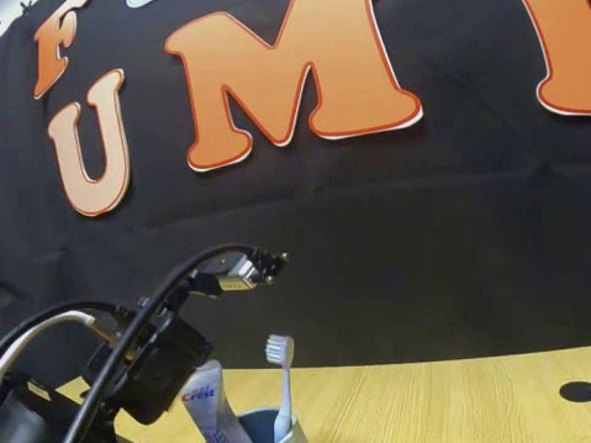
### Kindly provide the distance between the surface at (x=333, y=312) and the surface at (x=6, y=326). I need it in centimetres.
80.8 centimetres.

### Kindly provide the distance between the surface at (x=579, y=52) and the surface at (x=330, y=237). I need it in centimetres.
47.8 centimetres.

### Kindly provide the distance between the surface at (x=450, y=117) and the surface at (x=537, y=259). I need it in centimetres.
24.1 centimetres.

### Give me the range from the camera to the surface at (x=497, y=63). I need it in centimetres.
43.1 centimetres.

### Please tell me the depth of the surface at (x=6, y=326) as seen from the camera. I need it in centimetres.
76.2 centimetres.

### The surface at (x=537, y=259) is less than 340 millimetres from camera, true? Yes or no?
No.

